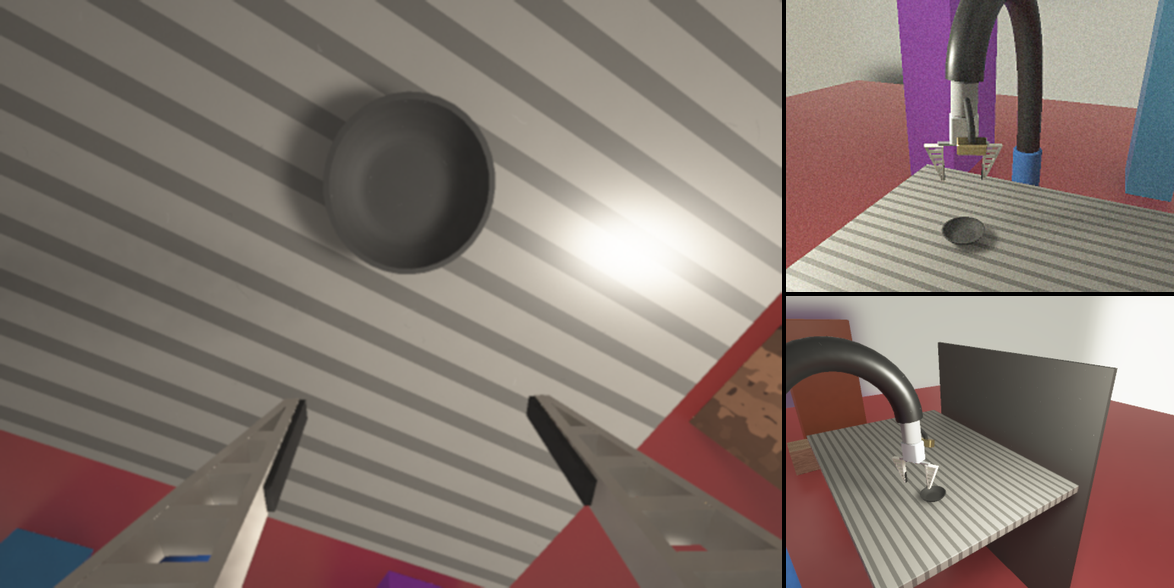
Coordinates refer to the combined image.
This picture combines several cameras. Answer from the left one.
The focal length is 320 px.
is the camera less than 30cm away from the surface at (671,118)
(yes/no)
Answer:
yes
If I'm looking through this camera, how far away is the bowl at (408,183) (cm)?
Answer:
17cm
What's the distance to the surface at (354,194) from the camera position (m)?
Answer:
0.17m
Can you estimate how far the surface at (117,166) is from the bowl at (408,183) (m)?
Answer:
0.15m
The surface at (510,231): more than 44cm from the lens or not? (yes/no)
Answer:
no
